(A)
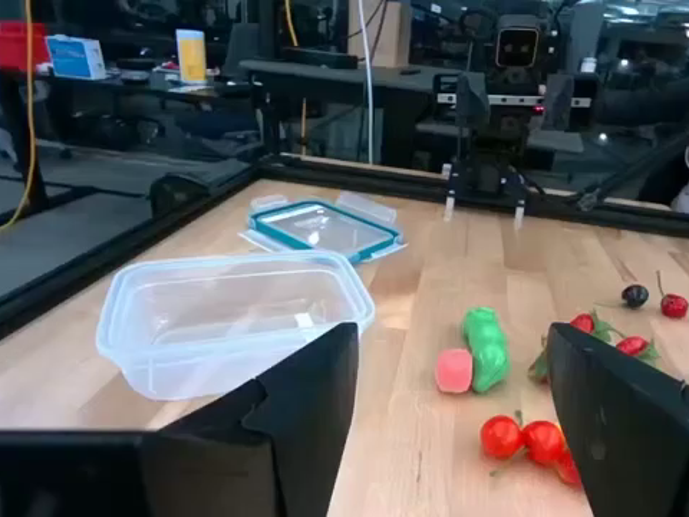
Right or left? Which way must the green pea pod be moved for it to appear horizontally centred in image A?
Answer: left
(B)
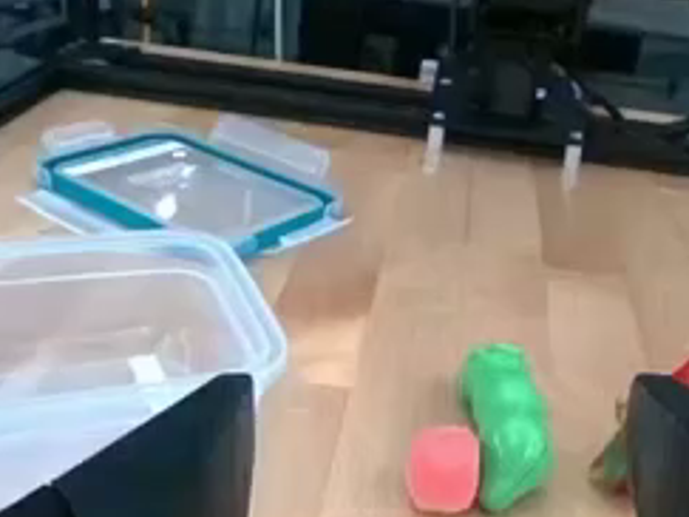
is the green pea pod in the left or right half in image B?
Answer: right
